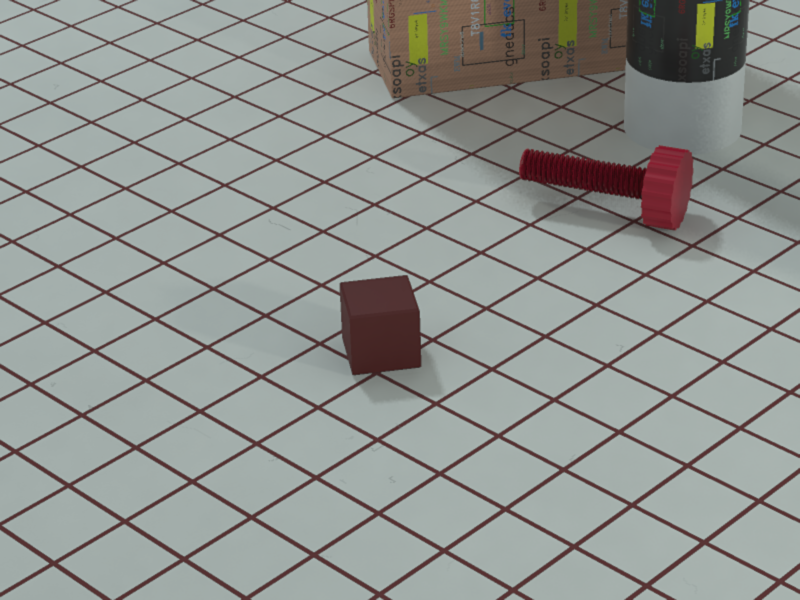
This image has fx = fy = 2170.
| farther target (the cube at x=380, y=325, the spot at x=756, y=5) | the spot at x=756, y=5 |
| farther from lens, the spot at x=383, y=260 or the spot at x=91, y=569 | the spot at x=383, y=260 |
| camera proximity the bolt at x=646, y=185 vs the spot at x=609, y=58 | the bolt at x=646, y=185 |
| more distant of the spot at x=712, y=75 / the spot at x=479, y=552 | the spot at x=712, y=75 |
| range to the spot at x=713, y=148 | 108.9 centimeters |
| Euclidean the bolt at x=646, y=185–the cube at x=380, y=325 | 16.5 centimeters |
